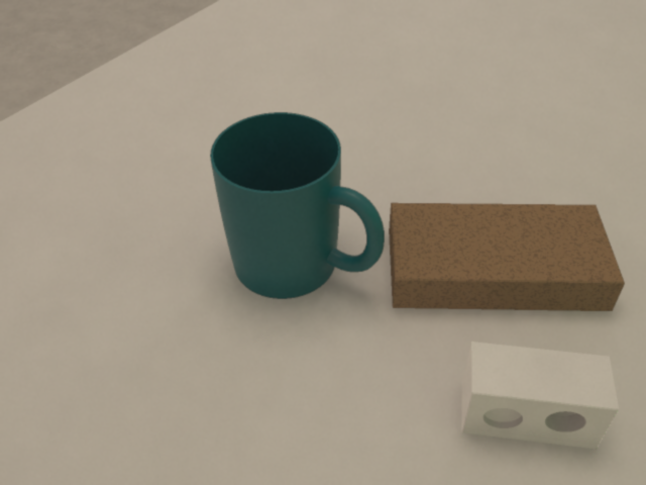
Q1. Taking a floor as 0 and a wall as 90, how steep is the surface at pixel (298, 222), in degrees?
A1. 89

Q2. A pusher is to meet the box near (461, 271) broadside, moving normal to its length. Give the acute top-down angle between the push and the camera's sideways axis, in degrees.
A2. 87

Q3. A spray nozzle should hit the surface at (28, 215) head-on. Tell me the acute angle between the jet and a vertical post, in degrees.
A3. 0

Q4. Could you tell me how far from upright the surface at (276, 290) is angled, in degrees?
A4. 4

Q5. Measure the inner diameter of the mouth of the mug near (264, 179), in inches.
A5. 3

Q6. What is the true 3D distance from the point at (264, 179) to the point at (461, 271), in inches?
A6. 5

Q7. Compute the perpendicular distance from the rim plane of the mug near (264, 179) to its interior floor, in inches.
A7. 3

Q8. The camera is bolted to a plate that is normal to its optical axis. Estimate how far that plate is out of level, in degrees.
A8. 45

